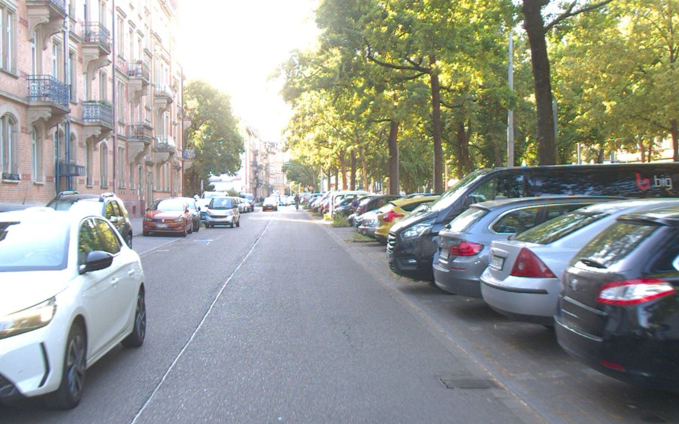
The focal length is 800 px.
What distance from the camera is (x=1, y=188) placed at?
26.9 meters

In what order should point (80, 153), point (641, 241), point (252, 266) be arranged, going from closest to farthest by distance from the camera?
1. point (641, 241)
2. point (252, 266)
3. point (80, 153)

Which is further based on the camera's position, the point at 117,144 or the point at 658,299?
the point at 117,144

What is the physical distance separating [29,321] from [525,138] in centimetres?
4693

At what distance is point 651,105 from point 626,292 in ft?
104

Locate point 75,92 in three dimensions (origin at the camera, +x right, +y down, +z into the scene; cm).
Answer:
(-1226, -530, 3682)

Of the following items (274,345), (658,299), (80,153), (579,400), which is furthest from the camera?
(80,153)

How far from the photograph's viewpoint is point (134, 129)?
4880 cm

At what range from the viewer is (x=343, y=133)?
53031 millimetres

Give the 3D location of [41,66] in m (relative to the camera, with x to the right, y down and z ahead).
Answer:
(-11.90, -5.54, 31.64)

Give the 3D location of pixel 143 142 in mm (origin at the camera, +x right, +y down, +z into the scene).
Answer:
(-12024, -4051, 48865)

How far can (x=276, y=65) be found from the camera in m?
41.9

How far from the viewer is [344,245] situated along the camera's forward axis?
25.9m

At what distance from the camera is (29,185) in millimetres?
29855

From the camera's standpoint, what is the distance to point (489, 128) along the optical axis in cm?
5074

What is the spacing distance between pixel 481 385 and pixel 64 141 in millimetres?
31183

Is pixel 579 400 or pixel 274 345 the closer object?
pixel 579 400

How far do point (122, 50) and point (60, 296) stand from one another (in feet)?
145

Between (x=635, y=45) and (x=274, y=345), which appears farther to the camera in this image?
(x=635, y=45)

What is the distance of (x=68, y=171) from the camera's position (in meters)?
33.6

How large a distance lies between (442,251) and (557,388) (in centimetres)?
454

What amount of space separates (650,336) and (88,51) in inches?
1434

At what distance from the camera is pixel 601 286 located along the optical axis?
5869 millimetres
